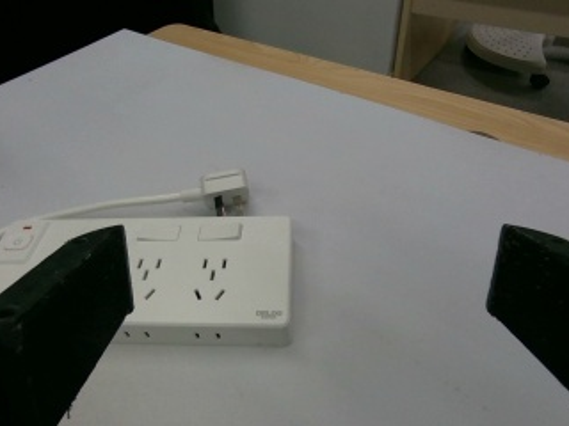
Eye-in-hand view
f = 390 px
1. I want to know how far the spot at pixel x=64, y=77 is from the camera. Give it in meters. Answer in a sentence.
The distance from the camera to the spot at pixel x=64, y=77 is 0.504 m.
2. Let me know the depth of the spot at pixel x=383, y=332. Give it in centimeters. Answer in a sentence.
Relative to the camera, the spot at pixel x=383, y=332 sits at a depth of 23.6 cm.
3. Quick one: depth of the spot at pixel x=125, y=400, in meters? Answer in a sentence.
Looking through the camera, the spot at pixel x=125, y=400 is about 0.216 m away.
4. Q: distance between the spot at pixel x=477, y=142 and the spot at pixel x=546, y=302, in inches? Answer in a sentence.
The spot at pixel x=546, y=302 lies at a distance from the spot at pixel x=477, y=142 of about 12.4 in.
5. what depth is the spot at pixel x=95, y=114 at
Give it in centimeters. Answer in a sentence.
The distance between the lens and the spot at pixel x=95, y=114 is 43.3 cm.
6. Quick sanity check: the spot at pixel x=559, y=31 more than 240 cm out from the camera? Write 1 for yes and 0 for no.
0
